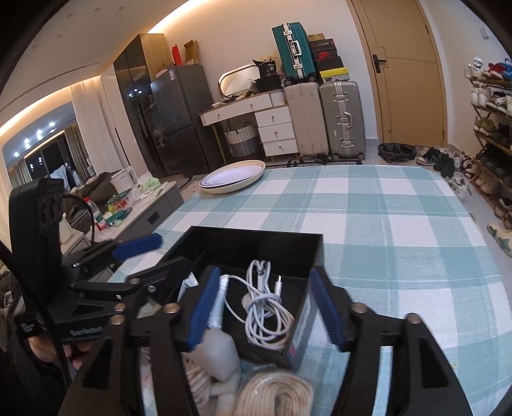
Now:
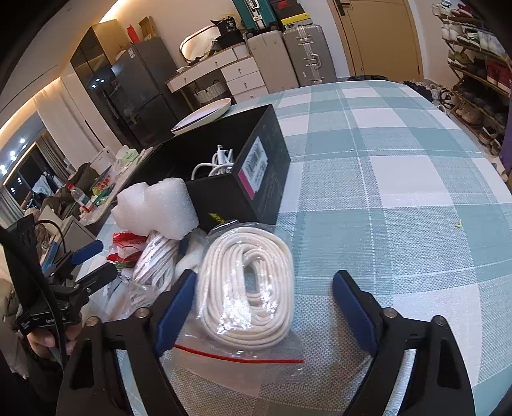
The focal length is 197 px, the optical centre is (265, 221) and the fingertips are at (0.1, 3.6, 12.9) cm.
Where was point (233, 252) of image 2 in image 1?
[267, 391]
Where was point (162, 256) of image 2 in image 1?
[201, 385]
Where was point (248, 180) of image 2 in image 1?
[294, 345]
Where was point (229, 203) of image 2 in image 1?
[272, 357]
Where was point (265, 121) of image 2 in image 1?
[315, 262]
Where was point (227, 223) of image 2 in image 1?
[264, 365]
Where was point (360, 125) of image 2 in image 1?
[394, 240]
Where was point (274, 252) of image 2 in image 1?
[300, 391]
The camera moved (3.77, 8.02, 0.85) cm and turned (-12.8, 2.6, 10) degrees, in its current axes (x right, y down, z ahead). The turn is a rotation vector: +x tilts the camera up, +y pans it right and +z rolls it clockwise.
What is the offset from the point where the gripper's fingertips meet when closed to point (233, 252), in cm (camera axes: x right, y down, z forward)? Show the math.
In image 1: (267, 391)
Lens distortion: too large to triangulate
Depth by eye ≈ 12.3 cm
Right of the camera = (x − centre x) × depth ÷ focal length = (233 − 265) × 12.3 ÷ 197 = -2.0 cm
Down from the camera = (y − centre y) × depth ÷ focal length = (252 − 221) × 12.3 ÷ 197 = 1.9 cm
From the fingertips = (right, down, depth) − fingertips = (-2.0, 1.9, 12.3) − (0.1, 3.6, 12.9) = (-2.1, -1.7, -0.6) cm
Between the fingers? maybe
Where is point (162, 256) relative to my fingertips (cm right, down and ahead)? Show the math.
In image 1: (201, 385)
Lens distortion: too large to triangulate
Depth by eye ≈ 12.2 cm
Right of the camera ≈ -7.2 cm
Down from the camera ≈ 2.4 cm
From the fingertips = (right, down, depth) − fingertips = (-7.2, 2.4, 12.2) − (0.1, 3.6, 12.9) = (-7.3, -1.2, -0.7) cm
Between the fingers? no
